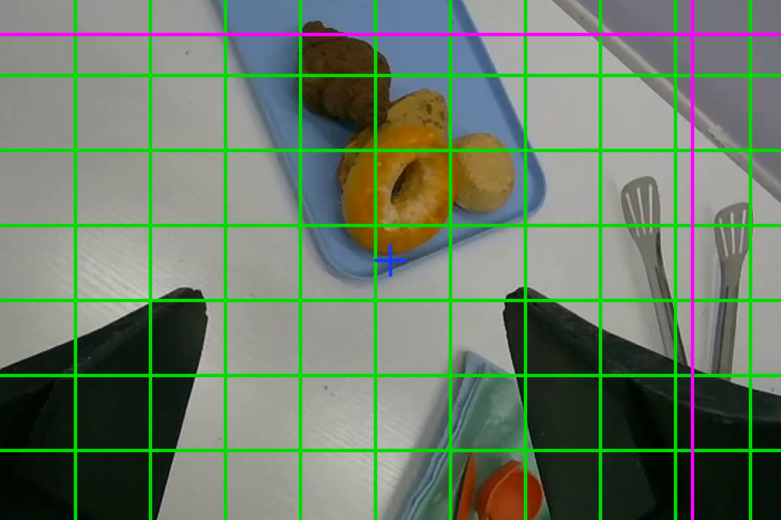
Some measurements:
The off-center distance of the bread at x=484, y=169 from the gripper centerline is 91 millimetres right.
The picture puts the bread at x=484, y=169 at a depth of 424 millimetres.
